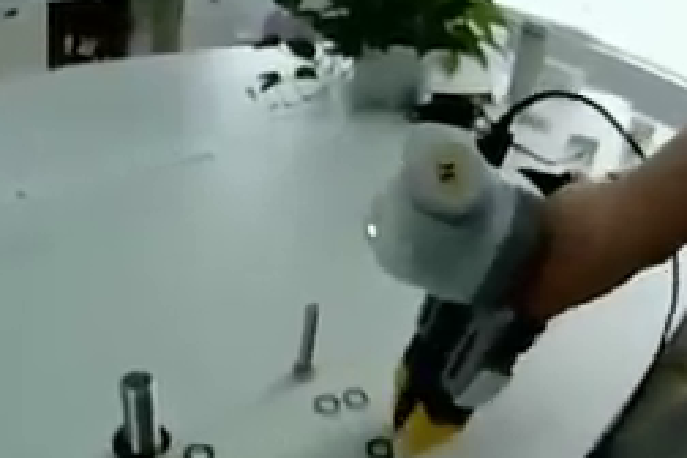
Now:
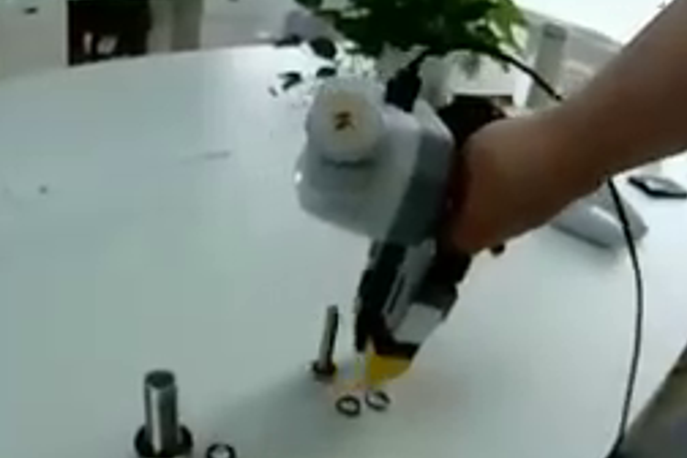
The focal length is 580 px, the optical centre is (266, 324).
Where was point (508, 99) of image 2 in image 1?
[487, 97]
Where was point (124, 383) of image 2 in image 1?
[101, 384]
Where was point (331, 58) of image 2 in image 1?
[310, 58]
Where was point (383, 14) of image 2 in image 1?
[362, 15]
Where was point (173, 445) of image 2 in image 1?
[151, 446]
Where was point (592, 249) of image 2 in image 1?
hidden
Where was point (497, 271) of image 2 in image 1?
hidden
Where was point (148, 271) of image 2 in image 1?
[127, 273]
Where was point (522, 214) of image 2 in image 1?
moved
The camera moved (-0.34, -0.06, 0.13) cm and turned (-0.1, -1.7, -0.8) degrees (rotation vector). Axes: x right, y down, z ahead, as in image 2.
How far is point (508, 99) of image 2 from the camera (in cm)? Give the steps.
Match in image 1: (487, 97)
Lens distortion: too large to triangulate
Depth ~ 113.2 cm
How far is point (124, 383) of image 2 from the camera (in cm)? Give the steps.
Match in image 1: (101, 384)
Lens distortion: small
Corrected for the turn = (101, 384) rotated by (0.1, 1.7, 0.8) degrees = (119, 380)
Disparity in x = 119 - 124 = -5 px, too small to triangulate
Depth ~ 39.5 cm
